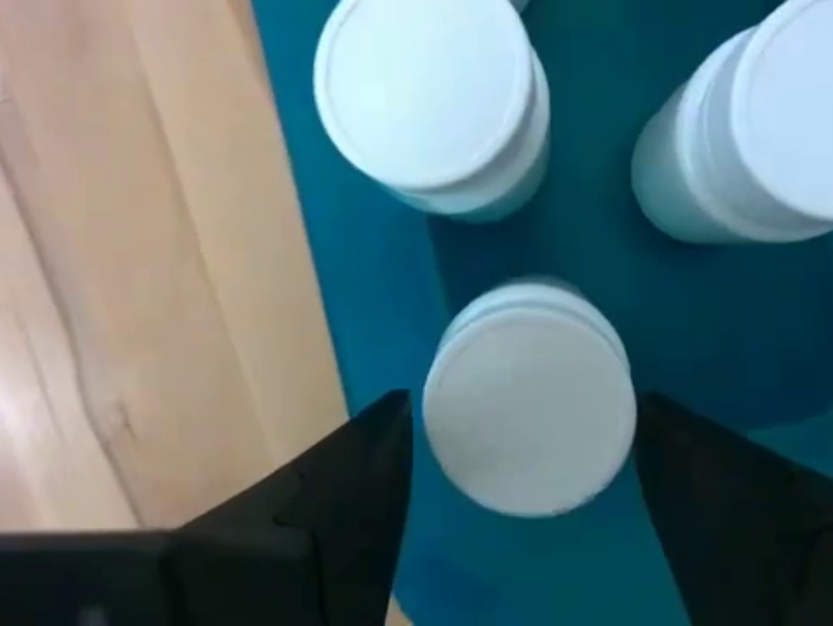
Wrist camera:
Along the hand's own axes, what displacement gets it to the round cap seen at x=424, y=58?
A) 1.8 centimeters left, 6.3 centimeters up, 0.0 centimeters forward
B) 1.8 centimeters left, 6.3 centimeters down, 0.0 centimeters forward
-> A
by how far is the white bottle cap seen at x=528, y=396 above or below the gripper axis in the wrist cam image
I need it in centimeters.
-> 1.2 centimeters up
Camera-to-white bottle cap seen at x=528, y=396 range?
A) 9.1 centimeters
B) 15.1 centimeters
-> A
